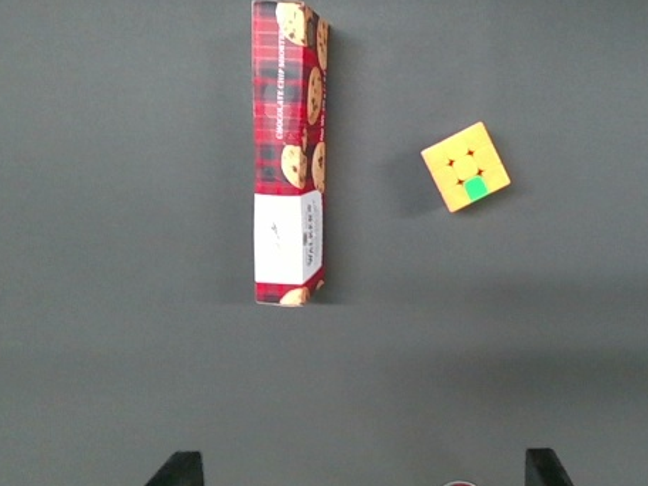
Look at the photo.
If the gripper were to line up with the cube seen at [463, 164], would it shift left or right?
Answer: right
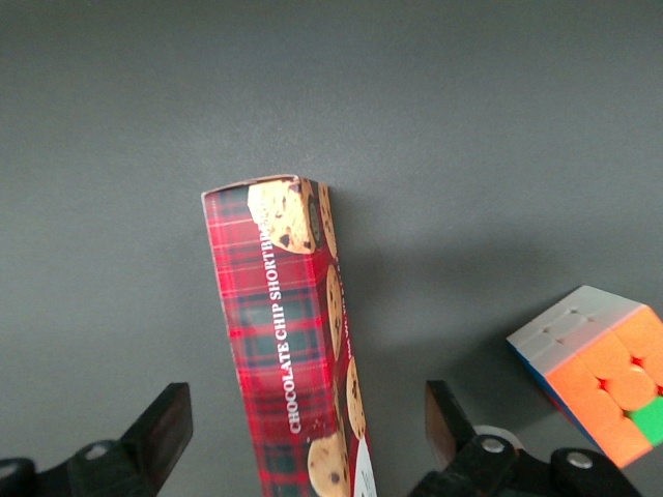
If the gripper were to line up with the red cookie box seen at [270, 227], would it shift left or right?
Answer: left
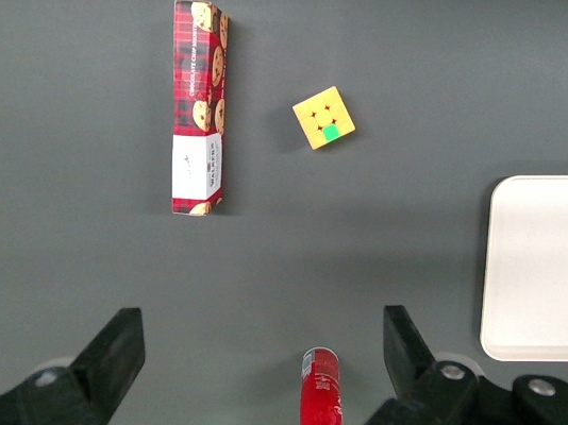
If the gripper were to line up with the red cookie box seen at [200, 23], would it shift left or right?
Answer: left
